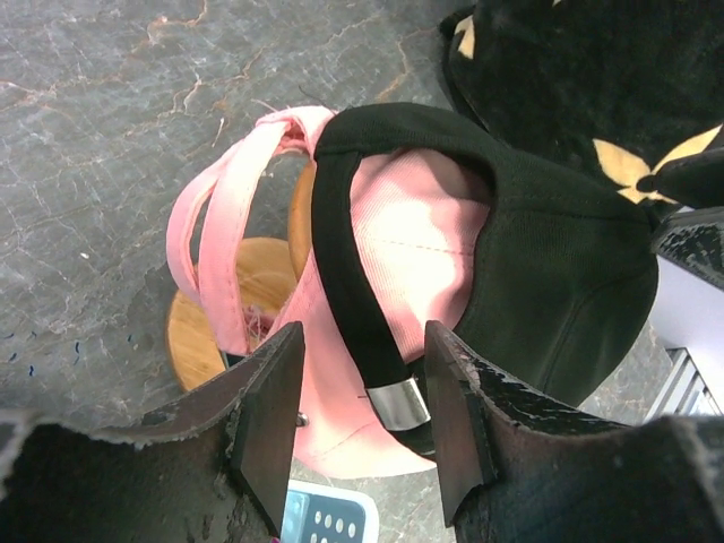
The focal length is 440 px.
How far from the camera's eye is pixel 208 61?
0.410 m

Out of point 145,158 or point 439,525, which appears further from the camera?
point 439,525

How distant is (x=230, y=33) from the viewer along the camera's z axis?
43.1 cm

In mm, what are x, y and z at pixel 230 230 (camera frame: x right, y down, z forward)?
(-50, -15, 159)

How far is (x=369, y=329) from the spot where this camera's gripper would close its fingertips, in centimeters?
0.5

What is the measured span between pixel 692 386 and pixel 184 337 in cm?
76.2

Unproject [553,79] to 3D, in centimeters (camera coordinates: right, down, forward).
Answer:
(19.4, -20.0, 45.9)

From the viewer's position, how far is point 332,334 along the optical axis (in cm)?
16.1

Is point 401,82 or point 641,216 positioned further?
point 401,82

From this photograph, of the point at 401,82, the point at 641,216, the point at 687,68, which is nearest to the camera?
the point at 641,216

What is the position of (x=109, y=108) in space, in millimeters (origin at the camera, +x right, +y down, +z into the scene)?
(-208, -131, 350)

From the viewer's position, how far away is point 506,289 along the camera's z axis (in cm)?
16.3

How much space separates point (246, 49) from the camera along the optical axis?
0.435 m

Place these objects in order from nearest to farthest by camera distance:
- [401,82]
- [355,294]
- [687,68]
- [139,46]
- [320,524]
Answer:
[355,294] → [320,524] → [139,46] → [687,68] → [401,82]

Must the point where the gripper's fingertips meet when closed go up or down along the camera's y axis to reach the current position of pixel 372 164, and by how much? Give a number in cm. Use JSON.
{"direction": "up", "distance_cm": 5.9}

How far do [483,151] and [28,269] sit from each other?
0.305m

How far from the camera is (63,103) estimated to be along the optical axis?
33.4cm

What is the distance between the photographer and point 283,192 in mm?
412

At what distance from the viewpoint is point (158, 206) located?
13.77 inches

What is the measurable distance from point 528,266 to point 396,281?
0.167 ft

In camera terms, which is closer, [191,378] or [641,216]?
[641,216]

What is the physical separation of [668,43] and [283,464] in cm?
48.6

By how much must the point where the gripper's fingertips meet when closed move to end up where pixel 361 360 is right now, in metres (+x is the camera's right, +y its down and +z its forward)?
(0.000, 0.013, 0.008)

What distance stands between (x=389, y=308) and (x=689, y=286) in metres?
0.688

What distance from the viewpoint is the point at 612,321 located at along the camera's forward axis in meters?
0.189

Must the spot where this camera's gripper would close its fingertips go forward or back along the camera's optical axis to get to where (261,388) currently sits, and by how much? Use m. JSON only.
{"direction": "back", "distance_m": 0.061}

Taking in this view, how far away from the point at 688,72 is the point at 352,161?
0.423m
